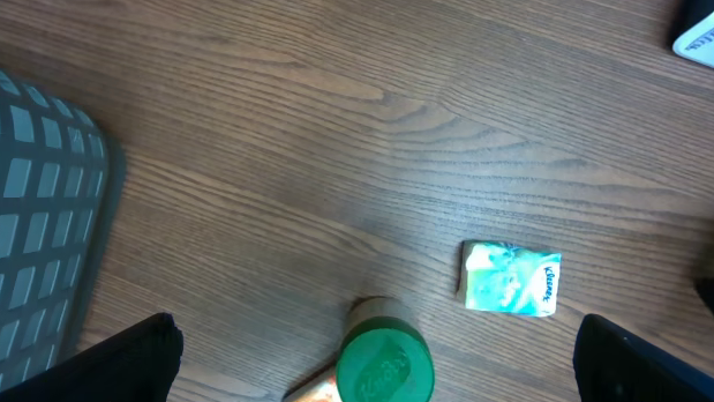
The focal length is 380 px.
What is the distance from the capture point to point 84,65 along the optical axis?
0.338 m

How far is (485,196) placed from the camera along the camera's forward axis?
0.322 metres

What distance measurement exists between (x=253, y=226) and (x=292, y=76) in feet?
0.446

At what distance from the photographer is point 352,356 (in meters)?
0.240

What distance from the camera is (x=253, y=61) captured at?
1.089ft

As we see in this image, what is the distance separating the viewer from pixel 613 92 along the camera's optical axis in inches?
12.54

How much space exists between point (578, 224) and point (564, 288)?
0.056m

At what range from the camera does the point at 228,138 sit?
0.332 meters

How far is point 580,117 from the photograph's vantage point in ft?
1.047

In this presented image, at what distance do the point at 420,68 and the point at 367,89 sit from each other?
0.050 m

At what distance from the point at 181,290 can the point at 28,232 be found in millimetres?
126

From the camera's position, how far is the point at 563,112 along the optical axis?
32.0 centimetres

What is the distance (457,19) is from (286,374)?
345 millimetres

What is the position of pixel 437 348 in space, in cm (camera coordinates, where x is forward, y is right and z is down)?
(32.1, 7.0, 12.7)

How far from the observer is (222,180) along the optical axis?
0.331 m

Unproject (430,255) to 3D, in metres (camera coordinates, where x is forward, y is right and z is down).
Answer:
(0.323, 0.064, 0.047)

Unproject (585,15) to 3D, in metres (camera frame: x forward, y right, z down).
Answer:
(0.321, 0.199, -0.161)

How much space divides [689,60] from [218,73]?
40.9cm
